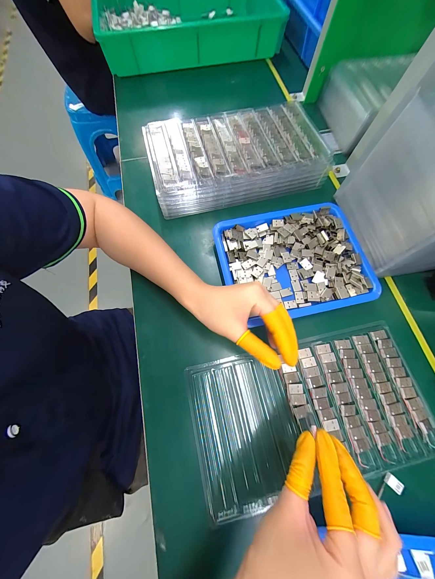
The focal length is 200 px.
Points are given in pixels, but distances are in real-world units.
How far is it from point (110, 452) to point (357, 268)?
49.7 cm

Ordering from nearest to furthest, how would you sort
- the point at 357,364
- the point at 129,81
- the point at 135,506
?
the point at 357,364 < the point at 129,81 < the point at 135,506

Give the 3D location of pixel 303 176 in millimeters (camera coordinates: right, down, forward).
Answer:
(146, -192, 344)

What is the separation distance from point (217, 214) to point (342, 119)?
0.419 metres

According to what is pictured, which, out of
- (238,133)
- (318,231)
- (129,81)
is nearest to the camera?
(318,231)

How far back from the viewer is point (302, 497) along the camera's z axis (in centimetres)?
16.3

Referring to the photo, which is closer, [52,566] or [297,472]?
[297,472]

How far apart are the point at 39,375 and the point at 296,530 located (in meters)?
0.275

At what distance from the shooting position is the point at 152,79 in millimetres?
503

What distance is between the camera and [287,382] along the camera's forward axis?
0.860ft

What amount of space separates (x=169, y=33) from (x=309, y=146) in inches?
16.75

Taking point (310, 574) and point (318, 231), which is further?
point (318, 231)

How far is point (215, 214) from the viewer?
36.7cm

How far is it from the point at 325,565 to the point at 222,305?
0.641ft

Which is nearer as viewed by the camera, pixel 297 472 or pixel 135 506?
pixel 297 472

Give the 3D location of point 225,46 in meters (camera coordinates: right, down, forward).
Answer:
(0.019, -0.574, 0.479)

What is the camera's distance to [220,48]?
48.1 cm

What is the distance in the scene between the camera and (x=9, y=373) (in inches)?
7.46

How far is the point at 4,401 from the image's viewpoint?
0.580 feet

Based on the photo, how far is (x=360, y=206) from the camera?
1.481ft

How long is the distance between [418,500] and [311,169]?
455 mm

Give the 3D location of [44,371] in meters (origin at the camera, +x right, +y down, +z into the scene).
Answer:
(-0.195, 0.092, 0.229)

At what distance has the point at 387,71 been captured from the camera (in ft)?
1.295
